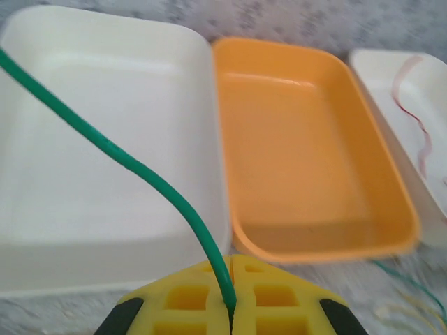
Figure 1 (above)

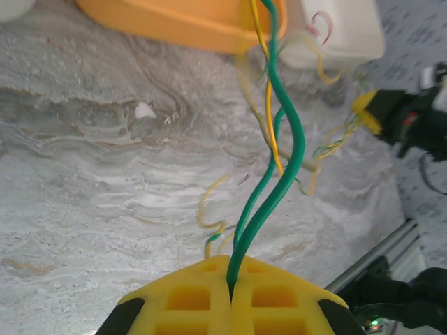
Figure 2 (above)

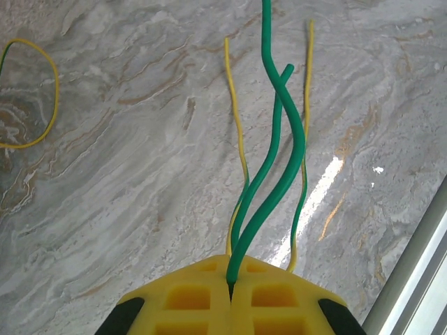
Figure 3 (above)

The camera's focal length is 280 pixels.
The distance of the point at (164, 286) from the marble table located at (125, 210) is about 13.0cm.
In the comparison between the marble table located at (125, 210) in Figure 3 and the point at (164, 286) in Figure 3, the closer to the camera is the point at (164, 286) in Figure 3.
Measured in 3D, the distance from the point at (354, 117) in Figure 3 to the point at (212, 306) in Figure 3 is 19.5cm.
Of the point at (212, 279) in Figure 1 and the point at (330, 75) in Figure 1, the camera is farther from the point at (330, 75) in Figure 1.
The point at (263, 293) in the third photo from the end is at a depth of 7.2cm.
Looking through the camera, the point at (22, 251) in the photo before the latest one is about 20.6cm away.
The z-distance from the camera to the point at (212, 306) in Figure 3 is 6.1cm.
